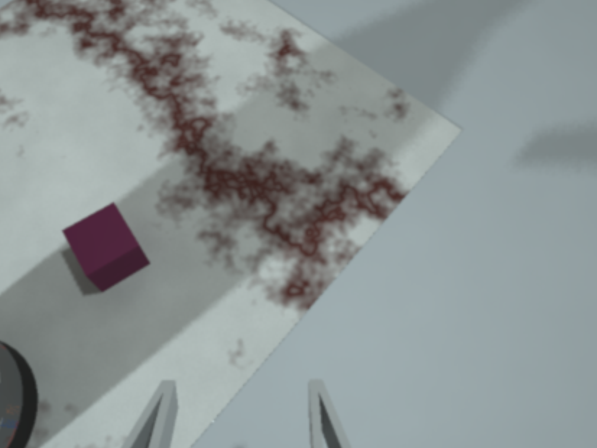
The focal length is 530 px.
**Tell me if the block seen at (106,247) is nearer to the camera than 11 centimetres. Return a boolean.**
False

**Is the camera closer to the spot at pixel (194,195) than to the spot at pixel (552,62)? Return a boolean.**
True

**how much further back is the spot at pixel (414,110) compared to the spot at pixel (561,320)**
~3.9 centimetres.

